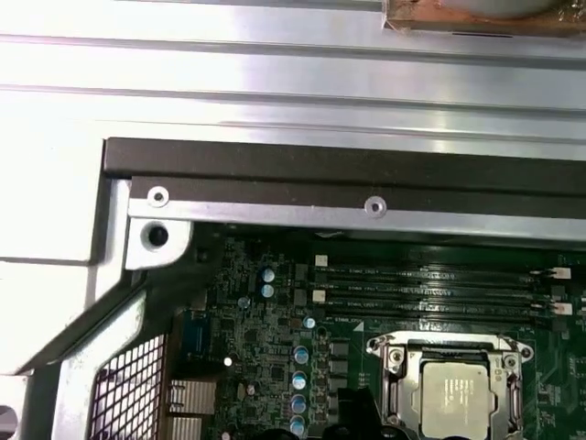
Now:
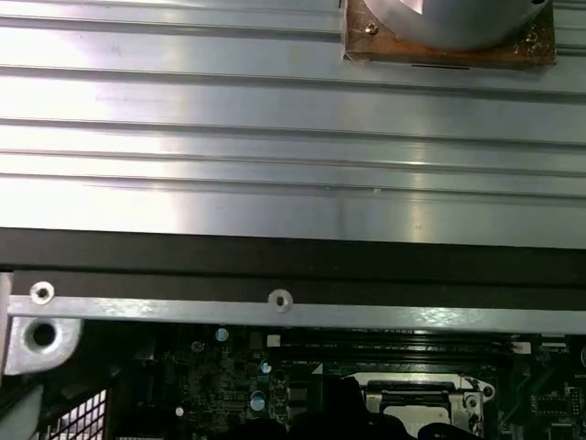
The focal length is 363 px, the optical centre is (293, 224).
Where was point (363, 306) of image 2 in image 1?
[452, 213]
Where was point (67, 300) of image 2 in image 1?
[180, 203]
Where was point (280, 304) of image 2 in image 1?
[375, 210]
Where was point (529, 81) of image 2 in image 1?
[574, 48]
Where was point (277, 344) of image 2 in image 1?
[323, 298]
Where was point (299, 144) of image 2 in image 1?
[340, 111]
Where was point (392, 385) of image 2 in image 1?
[432, 343]
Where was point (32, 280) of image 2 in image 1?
[149, 185]
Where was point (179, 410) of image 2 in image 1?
[227, 360]
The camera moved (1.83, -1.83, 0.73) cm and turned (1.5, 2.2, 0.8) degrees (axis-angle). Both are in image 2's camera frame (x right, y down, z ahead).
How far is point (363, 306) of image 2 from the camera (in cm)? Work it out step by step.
In image 1: (452, 213)
Lens distortion: small
Without the rotation = (452, 213) rotated by (-1.5, -2.2, -0.8) degrees = (435, 221)
Parallax in y = 221 − 306 = -85 px
Pixels from centre = 221 − 224 = -3 px
Depth = (focal length × move down − pixels from centre × move ahead) ÷ parallax = (363 × (-1.83) − (-3) × 0.73) ÷ (-85) = (-664.29 − (-2.19)) ÷ (-85) = -662.1 ÷ (-85) = 7.8 cm
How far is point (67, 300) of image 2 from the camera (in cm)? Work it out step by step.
In image 1: (180, 203)
Lens distortion: small
Without the rotation = (180, 203) rotated by (-1.5, -2.2, -0.8) degrees = (164, 214)
Parallax in x = 164 − 67 = 97 px
Pixels from centre = 164 − 293 = -129 px
Depth = (focal length × move right − pixels from centre × move ahead) ÷ parallax = (363 × 1.83 − (-129) × 0.73) ÷ 97 = (664.29 − (-94.17)) ÷ 97 = 758.46 ÷ 97 = 7.8 cm
